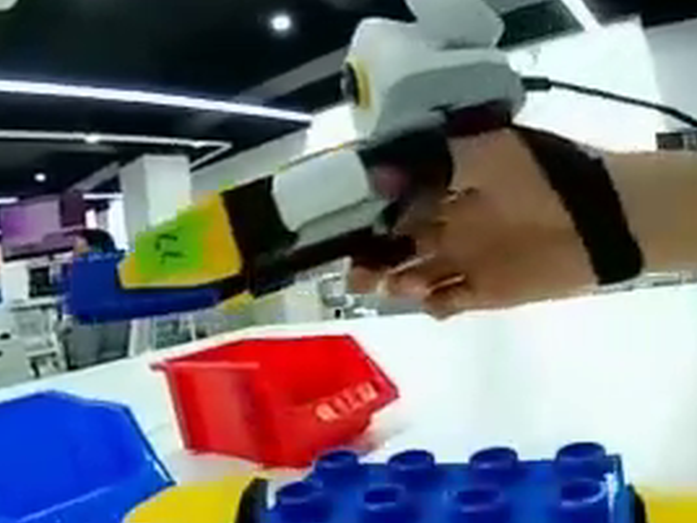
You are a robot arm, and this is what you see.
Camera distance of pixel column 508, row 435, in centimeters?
Maybe 36.1 cm.
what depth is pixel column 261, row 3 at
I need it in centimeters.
It's about 368.3 cm away.
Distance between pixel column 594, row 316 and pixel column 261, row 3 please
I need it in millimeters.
It comes to 3692 mm.
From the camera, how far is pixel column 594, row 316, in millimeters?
Close to 717 mm.
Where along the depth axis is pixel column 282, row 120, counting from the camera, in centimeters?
That's 567.2 cm.
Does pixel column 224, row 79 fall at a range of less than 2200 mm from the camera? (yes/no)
No
